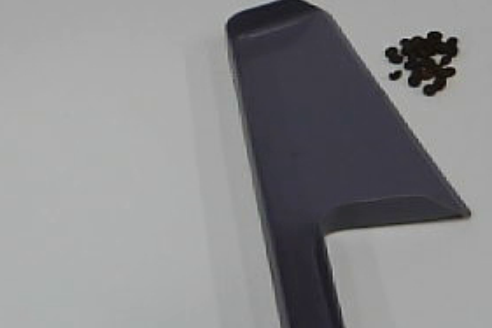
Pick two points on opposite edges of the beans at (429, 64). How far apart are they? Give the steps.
Real size ≈ 3.8 cm
Endpoints: (391, 64), (450, 64)
Apparent size = 450 - 391 = 59 px
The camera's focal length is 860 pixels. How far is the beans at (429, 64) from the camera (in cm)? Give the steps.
Distance = focal length × real size / apparent size = 860 × 3.8 / 59 = 55.4 cm
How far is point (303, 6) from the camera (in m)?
0.606
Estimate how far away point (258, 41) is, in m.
0.592
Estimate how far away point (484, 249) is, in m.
0.461
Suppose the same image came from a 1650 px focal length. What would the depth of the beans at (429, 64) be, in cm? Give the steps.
Distance = focal length × real size / apparent size = 1650 × 3.8 / 59 = 106.3 cm
